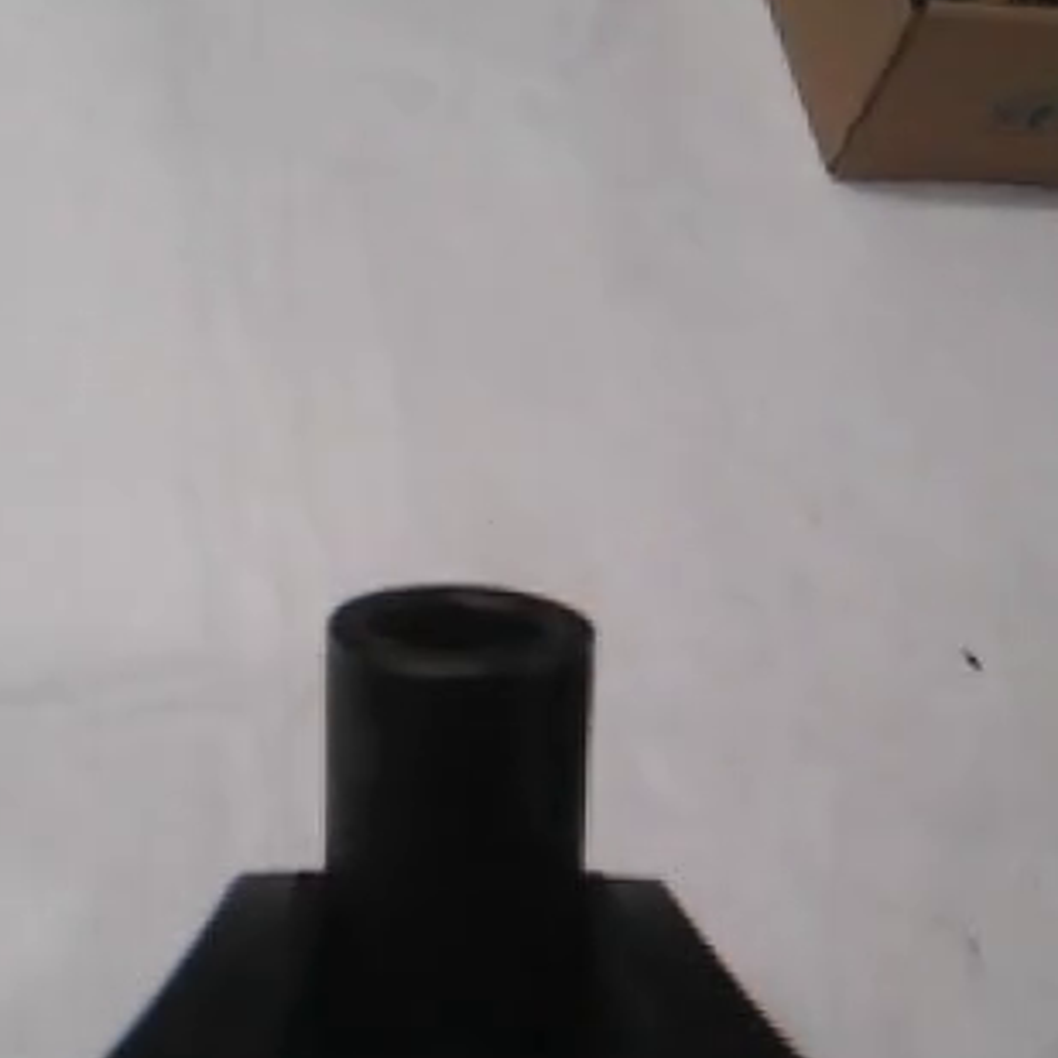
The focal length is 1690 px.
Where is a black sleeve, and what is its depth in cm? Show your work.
Position in the image: (457, 840)
Opposite edges: (327, 863), (584, 865)
Apparent size = sqrt((584 - 327)^2 + (865 - 863)^2) = 257 px
Real size: about 1.7 cm
Depth = focal length * real size / apparent size = 1690 * 1.7 / 257 = 11.2 cm
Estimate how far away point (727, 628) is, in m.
0.326
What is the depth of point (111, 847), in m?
0.277
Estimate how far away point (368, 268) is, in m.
0.353
